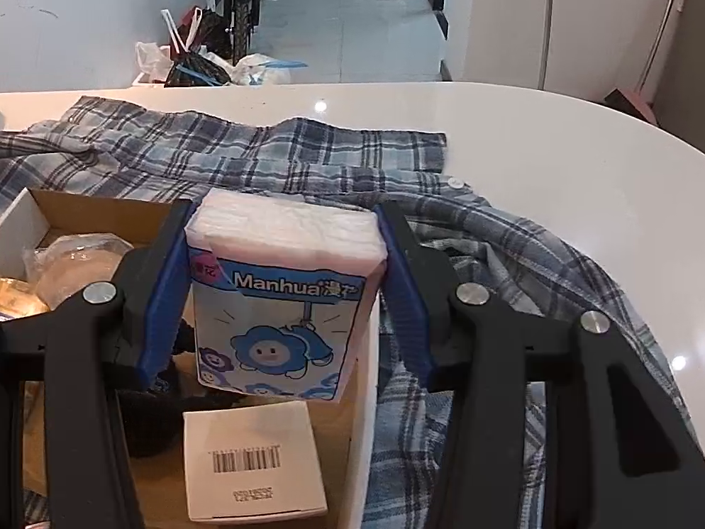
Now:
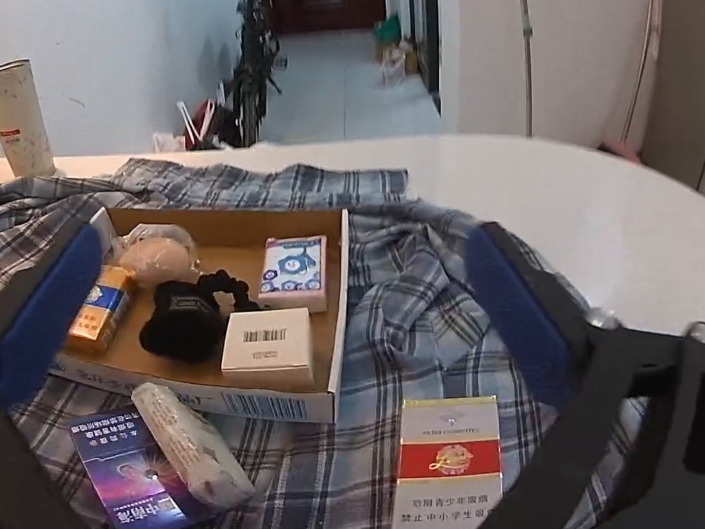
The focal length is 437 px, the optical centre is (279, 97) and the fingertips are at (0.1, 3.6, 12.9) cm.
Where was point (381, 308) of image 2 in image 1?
[424, 399]
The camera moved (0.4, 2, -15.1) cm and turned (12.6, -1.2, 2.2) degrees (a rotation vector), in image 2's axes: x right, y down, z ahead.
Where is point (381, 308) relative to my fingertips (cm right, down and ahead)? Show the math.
In image 1: (424, 399)
Lens distortion: too large to triangulate
Estimated depth ≈ 27.7 cm
Right of the camera ≈ 7.3 cm
Down from the camera ≈ 14.8 cm
Offset = (right, down, depth) - fingertips = (7.3, 14.8, 27.7) - (0.1, 3.6, 12.9) = (7.2, 11.2, 14.8) cm
Between the fingers? no
